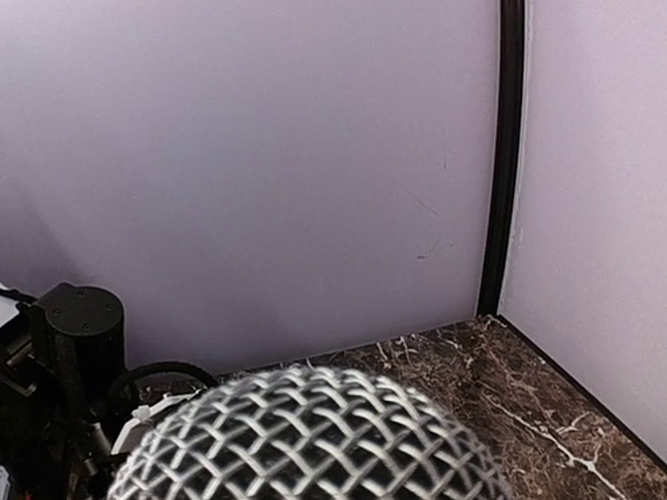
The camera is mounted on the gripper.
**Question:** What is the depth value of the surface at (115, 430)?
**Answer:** I'd estimate 281mm.

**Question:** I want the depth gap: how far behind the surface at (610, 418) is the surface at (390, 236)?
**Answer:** 195mm farther.

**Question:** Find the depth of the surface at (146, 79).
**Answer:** 522mm from the camera.

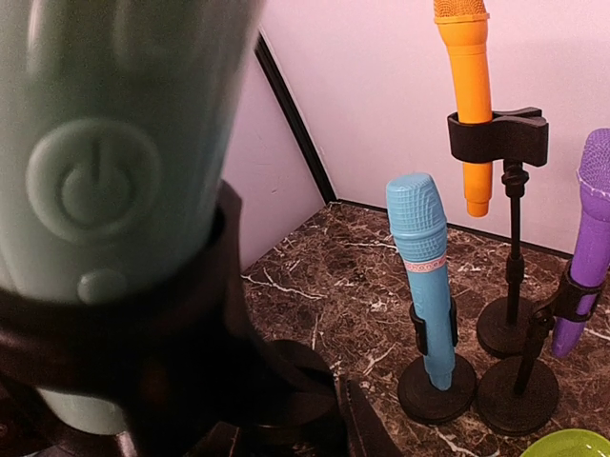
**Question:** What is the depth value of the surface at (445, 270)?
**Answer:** I'd estimate 242mm.

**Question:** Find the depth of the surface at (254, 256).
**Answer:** 928mm from the camera.

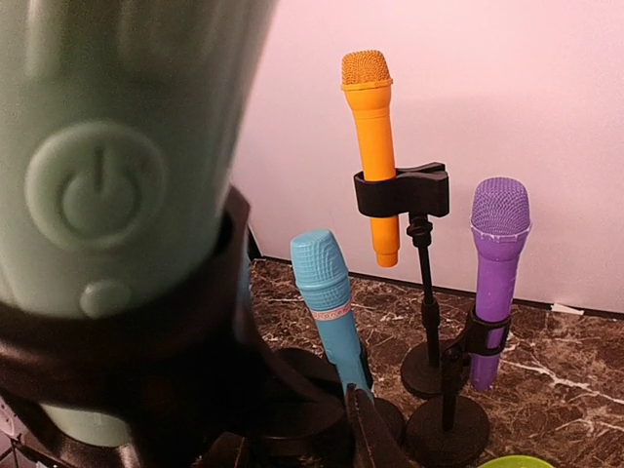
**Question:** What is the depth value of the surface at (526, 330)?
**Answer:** I'd estimate 452mm.

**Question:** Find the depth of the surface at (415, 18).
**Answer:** 404mm from the camera.

